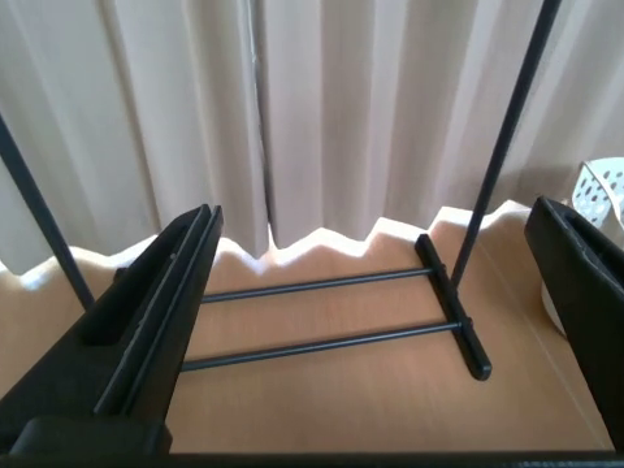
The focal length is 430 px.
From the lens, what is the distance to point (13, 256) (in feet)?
3.38

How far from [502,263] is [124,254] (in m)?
0.98

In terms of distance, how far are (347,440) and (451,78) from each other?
2.440 ft

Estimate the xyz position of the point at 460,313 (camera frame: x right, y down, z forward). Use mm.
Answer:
(340, 182, 946)

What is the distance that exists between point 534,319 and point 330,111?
0.68m

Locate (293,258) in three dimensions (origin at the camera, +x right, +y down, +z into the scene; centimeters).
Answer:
(-4.6, 6.2, 112.4)

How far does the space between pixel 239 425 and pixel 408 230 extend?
26.04 inches

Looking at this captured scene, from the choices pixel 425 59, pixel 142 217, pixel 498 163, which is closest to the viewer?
pixel 498 163

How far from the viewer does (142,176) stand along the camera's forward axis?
94.4 cm

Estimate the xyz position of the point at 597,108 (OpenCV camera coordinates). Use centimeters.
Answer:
(68.9, -30.3, 97.3)

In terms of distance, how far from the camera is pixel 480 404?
825mm

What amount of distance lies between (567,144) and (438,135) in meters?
0.38

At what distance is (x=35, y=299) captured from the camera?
1038mm

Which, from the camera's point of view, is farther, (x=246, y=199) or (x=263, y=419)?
(x=246, y=199)

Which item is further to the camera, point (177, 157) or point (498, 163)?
point (177, 157)

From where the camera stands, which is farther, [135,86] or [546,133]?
[546,133]

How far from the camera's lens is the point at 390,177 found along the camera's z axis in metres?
1.09

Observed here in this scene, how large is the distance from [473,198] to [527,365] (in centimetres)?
47.3

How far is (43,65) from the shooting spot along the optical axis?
767mm

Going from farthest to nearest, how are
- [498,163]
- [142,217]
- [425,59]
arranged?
[142,217] > [425,59] > [498,163]

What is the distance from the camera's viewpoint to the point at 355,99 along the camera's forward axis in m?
0.87

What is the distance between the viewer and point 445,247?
114.7 cm

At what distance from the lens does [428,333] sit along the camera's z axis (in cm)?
94.8
